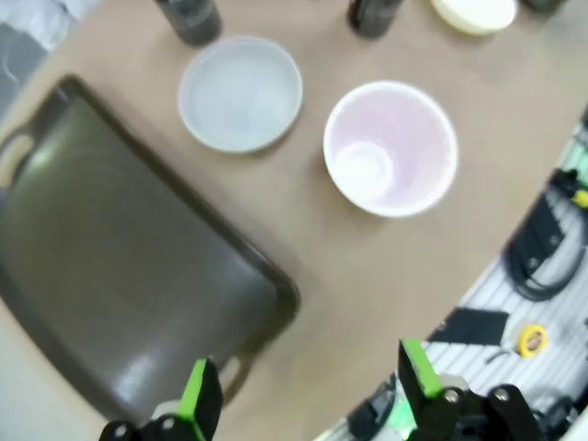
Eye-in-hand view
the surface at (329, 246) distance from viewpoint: 330 mm.
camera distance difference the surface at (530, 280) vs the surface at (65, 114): 133 mm.
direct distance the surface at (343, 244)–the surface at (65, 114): 361 mm.
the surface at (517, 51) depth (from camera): 330 mm.
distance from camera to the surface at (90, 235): 326 mm.
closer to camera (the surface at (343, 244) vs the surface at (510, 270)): The surface at (343, 244).
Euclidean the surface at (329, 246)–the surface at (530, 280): 392 mm.
